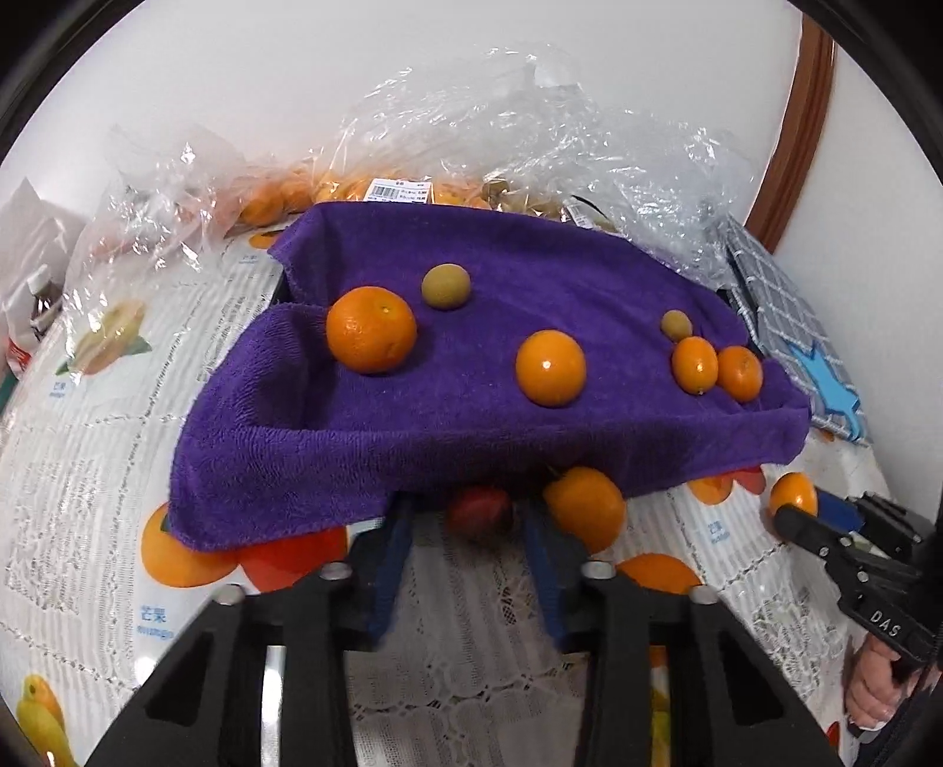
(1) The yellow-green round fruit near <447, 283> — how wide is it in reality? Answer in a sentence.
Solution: That'd be about 2.8 centimetres.
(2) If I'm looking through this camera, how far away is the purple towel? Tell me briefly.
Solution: Somewhere near 9.5 centimetres.
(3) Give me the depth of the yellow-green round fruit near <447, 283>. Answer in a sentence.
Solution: That's 19.0 centimetres.
